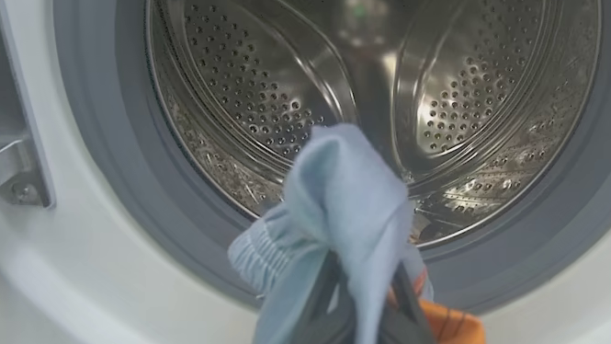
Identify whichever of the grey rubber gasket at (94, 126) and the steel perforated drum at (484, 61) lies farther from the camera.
The steel perforated drum
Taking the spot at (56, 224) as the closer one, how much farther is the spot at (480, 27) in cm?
26.9 centimeters
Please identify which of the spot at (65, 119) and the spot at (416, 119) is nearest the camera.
The spot at (65, 119)
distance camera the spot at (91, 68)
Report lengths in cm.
24.2 centimeters
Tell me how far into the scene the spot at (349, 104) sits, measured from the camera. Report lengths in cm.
61.7 centimeters
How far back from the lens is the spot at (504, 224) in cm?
32.9 centimeters
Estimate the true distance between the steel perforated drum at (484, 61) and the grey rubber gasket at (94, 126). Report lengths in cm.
48.5 centimeters
